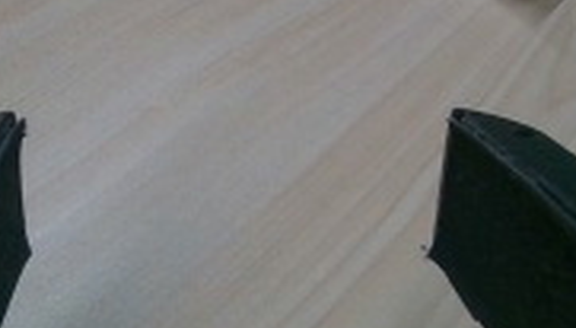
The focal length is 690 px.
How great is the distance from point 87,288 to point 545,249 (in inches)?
3.98

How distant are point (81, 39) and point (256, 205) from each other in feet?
0.22

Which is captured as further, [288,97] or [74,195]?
[288,97]

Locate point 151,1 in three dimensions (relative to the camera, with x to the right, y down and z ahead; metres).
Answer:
(-0.040, -0.048, 0.198)

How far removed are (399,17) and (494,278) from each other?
152 millimetres

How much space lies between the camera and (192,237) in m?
0.17

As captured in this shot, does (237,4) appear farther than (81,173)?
Yes

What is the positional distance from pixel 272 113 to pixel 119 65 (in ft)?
0.14

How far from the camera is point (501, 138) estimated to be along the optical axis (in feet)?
0.31

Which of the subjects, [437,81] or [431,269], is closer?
[431,269]

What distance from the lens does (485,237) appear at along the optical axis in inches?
3.78

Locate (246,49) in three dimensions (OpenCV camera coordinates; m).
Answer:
(-0.013, -0.034, 0.203)

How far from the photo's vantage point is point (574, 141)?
0.23 meters

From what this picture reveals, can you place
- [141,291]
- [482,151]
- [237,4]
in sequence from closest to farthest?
[482,151]
[141,291]
[237,4]

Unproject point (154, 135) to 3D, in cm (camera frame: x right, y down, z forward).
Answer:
(-3.5, -0.7, 17.7)

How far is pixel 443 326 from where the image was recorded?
181 millimetres

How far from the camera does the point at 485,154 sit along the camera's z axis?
9.4 centimetres

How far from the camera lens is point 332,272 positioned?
0.580ft

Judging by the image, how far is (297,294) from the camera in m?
0.17

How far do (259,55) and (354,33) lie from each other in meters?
0.04

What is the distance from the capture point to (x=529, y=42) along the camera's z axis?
9.75 inches

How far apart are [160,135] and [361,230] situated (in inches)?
2.26

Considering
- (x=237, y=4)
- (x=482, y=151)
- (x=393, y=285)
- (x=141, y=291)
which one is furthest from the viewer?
(x=237, y=4)
